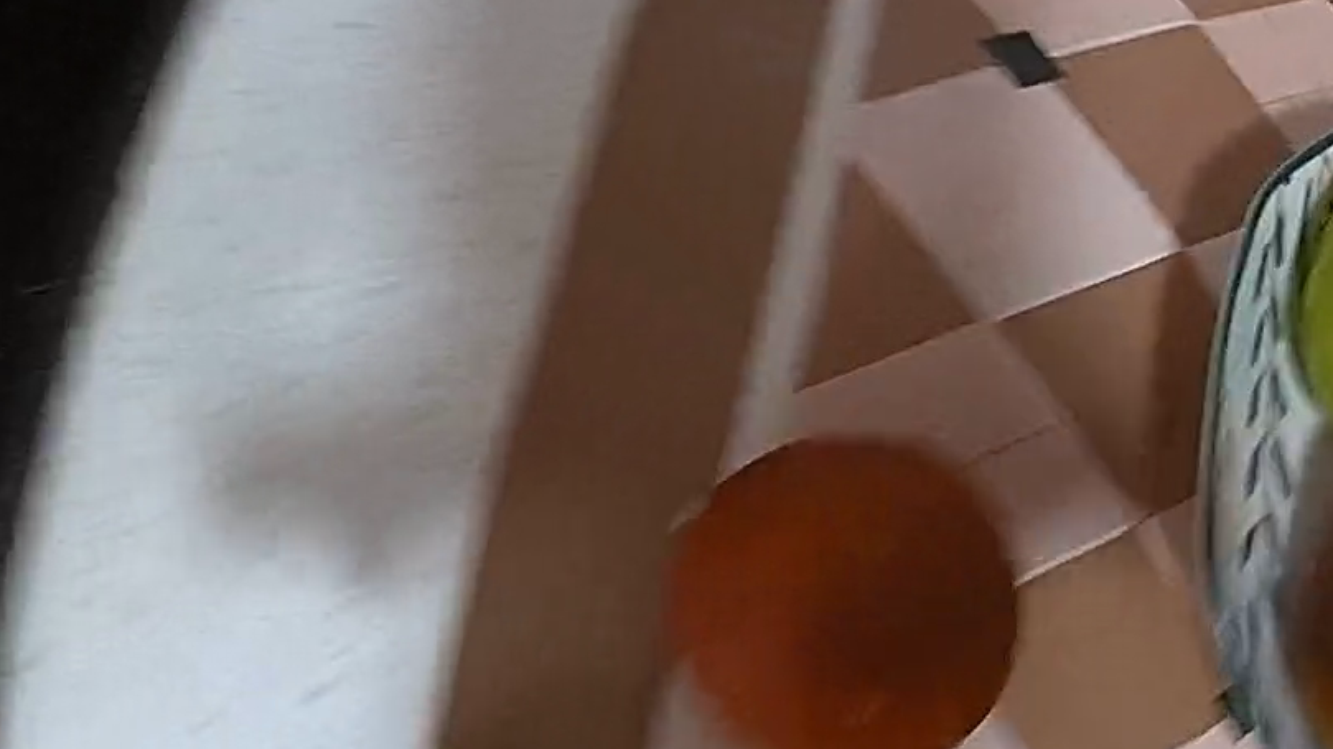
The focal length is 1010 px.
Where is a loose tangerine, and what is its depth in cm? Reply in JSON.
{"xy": [844, 586], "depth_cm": 13.1}
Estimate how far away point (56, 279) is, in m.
0.178
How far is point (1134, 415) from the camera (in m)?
0.181
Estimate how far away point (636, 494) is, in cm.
18.0
